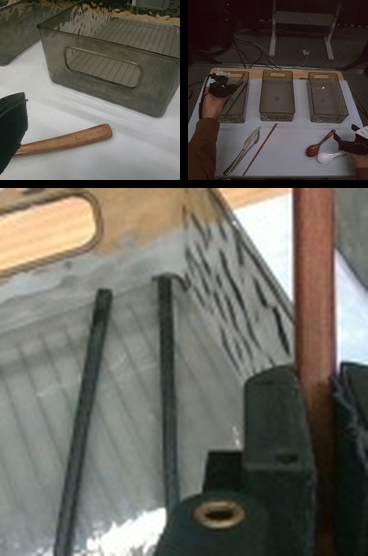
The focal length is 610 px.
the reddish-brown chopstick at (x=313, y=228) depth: 10.2 cm
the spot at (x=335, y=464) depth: 9.3 cm
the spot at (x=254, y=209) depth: 31.8 cm
